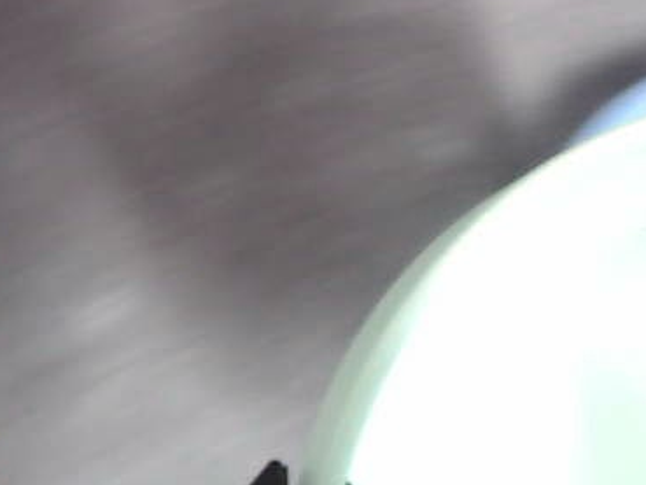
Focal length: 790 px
**Give the depth of pixel x=368, y=196 relative to the camera.**
Roughly 268 millimeters

**Estimate the distance between the camera and pixel x=561, y=356.**
Roughly 164 millimeters

**Can you see whether pixel x=515, y=128 or pixel x=207, y=429 is farther from the camera?**
Pixel x=515, y=128

